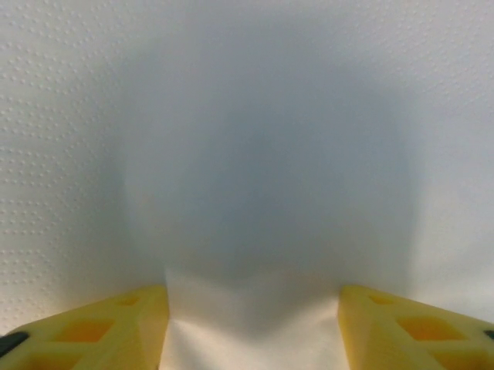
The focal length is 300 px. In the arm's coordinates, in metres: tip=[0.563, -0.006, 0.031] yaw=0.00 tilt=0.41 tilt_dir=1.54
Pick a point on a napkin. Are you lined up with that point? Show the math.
Napkin: pixel (247, 116)
Where the gripper would land: (252, 300)
Error right in the image ≈ -0.001 m
Error up in the image ≈ 0.054 m
Image right, in the arm's axes = (cos(yaw), sin(yaw)) = (cos(0.00), sin(0.00)) = (1.000, 0.000)
Image up, in the arm's axes = (-sin(yaw), cos(yaw)) = (0.000, 1.000)
Move = error right × image right + error up × image up = -0.001 × (1.000, 0.000) + 0.054 × (0.000, 1.000) = (-0.001, 0.054) m
New position = tip + move = (0.563, -0.006) + (-0.001, 0.054) = (0.562, 0.048) m
Distance to move = √((-0.001)² + 0.054²) = 0.054 m
Lined up (within 0.02 m)? 0.054 ≥ 0.02, so no
